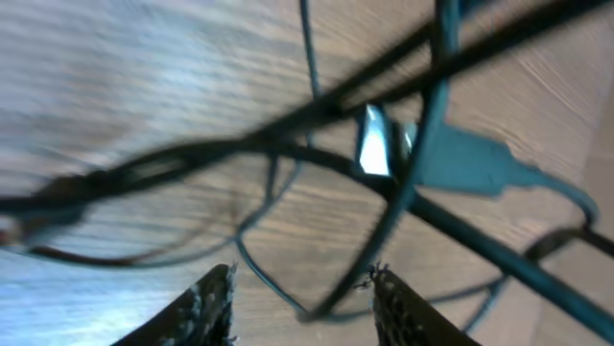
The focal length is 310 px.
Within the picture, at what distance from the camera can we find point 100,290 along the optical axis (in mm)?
188

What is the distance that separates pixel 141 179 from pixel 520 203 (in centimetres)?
53.6

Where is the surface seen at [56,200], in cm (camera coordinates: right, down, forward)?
(-13.7, 1.5, 16.7)

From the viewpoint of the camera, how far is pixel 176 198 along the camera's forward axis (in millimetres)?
202

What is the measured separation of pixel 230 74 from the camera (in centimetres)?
20.6

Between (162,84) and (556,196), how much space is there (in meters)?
0.679

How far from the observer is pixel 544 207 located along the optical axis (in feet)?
1.808

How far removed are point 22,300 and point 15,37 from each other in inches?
5.35

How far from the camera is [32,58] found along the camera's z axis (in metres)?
0.152

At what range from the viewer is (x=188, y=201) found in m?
0.207

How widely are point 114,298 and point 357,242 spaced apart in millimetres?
202

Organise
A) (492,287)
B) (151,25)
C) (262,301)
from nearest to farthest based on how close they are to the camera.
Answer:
(151,25) < (262,301) < (492,287)

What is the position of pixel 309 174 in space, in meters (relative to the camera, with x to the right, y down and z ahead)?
(0.001, 0.001, 0.256)

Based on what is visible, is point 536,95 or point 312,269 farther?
point 536,95

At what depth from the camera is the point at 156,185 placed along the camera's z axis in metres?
0.194

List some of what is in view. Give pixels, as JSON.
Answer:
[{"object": "silver-tipped plug", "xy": [378, 149]}]

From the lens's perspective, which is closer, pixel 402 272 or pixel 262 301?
pixel 262 301

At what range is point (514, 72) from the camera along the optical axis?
406 millimetres
